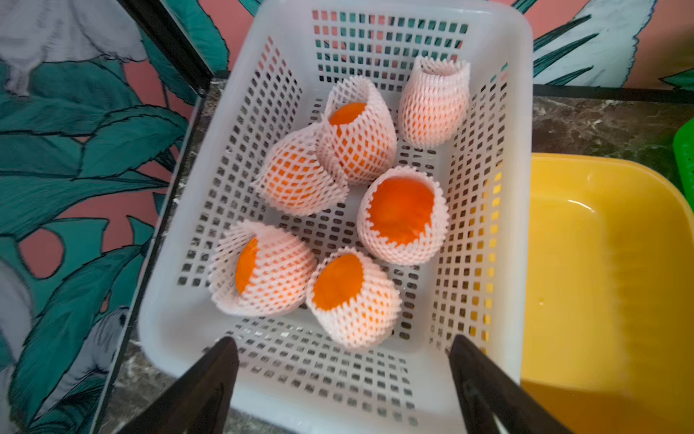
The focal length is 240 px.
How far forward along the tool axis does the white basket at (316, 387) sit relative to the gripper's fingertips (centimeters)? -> ~3.9 centimeters.
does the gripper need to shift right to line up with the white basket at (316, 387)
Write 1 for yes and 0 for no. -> 0
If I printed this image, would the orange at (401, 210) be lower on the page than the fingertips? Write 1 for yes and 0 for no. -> 0.
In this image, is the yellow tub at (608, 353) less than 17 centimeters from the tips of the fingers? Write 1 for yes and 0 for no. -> 0
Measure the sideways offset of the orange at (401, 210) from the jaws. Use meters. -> 0.049 meters right.
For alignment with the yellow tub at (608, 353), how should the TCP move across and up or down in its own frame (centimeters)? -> 25.5 centimeters right, 13.0 centimeters down.
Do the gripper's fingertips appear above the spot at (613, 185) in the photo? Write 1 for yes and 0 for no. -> 0.
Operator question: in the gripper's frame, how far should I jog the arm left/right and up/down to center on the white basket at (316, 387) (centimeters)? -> 1.7 centimeters left, 9.5 centimeters down.
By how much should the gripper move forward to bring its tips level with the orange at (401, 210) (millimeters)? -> ~114 millimeters.
